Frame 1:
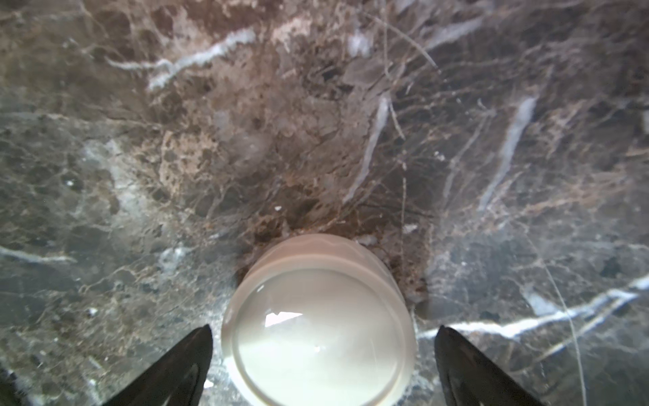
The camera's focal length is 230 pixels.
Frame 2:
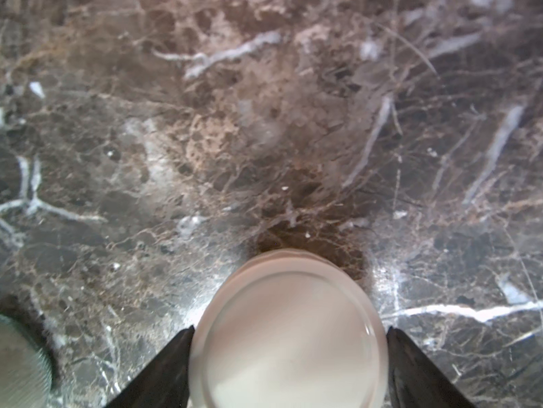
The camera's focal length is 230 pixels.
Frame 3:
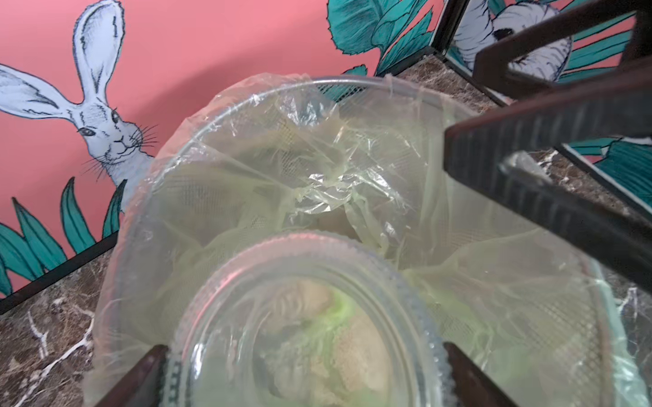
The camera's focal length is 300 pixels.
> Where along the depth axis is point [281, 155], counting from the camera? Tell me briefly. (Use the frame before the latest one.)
Point [281, 155] lies at roughly 4.5 inches from the camera.
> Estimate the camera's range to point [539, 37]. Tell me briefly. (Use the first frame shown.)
The depth at point [539, 37] is 3.2 inches.
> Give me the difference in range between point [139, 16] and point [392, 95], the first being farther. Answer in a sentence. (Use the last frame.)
Point [139, 16] is farther from the camera than point [392, 95] by 3.0 inches.
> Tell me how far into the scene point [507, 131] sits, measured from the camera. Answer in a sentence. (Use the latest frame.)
Relative to the camera, point [507, 131] sits at a depth of 2.9 inches.
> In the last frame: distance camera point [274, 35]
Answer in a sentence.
From where the picture was taken, point [274, 35] is about 16.7 inches away.
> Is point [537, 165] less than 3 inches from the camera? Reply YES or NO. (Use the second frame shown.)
NO
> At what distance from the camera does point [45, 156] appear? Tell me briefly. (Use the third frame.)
The distance between the lens and point [45, 156] is 13.0 inches.
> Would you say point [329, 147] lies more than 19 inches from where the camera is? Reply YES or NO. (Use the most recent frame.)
NO
